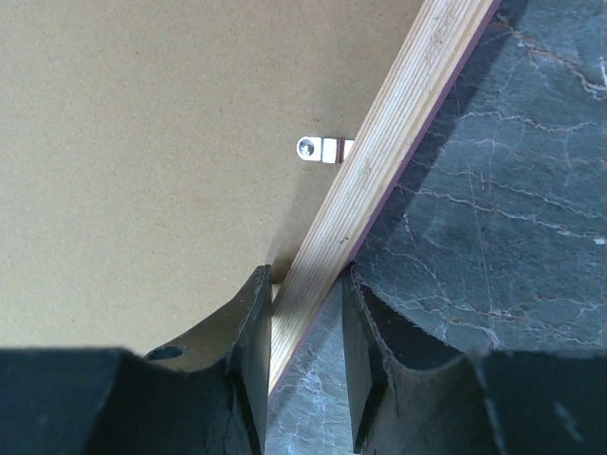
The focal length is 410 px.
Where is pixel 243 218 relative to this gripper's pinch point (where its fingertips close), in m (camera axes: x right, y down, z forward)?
(-0.026, -0.021, 0.011)

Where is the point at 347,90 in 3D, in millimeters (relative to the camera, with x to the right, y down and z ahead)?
(14, -44, 132)

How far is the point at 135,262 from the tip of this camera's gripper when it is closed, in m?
0.09

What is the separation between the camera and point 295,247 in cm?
15.5

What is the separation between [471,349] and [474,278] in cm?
2.7

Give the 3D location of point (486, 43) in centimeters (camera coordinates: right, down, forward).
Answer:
(5.3, -5.4, 11.7)

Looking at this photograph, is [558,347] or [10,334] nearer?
[558,347]

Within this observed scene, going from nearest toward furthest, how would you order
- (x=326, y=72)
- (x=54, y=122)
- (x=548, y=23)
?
(x=548, y=23)
(x=326, y=72)
(x=54, y=122)

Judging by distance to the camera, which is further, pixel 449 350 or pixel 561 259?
pixel 561 259

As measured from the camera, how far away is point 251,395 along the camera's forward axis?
8.5 centimetres

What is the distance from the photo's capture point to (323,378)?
0.559ft

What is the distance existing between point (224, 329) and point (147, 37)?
123 millimetres

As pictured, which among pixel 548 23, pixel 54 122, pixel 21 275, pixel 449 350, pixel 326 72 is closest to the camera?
pixel 449 350

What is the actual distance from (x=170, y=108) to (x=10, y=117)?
0.09m

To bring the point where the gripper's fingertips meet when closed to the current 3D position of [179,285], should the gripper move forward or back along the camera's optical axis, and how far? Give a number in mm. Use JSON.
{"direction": "forward", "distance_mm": 32}

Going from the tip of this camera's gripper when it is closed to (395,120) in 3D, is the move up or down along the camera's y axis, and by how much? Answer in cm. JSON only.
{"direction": "up", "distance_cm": 4.8}

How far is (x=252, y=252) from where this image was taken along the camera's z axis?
6.42 inches

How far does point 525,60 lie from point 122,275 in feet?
0.59

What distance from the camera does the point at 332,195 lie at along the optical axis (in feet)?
0.43

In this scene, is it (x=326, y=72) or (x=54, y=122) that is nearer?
(x=326, y=72)

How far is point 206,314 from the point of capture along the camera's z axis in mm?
181

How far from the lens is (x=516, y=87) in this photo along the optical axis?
0.12m

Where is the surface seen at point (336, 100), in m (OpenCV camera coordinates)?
(0.011, -0.042, 0.135)

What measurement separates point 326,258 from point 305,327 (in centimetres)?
2.9

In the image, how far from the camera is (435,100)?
0.362 ft

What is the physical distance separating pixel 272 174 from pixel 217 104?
3.3 cm

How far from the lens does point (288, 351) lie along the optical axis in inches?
6.14
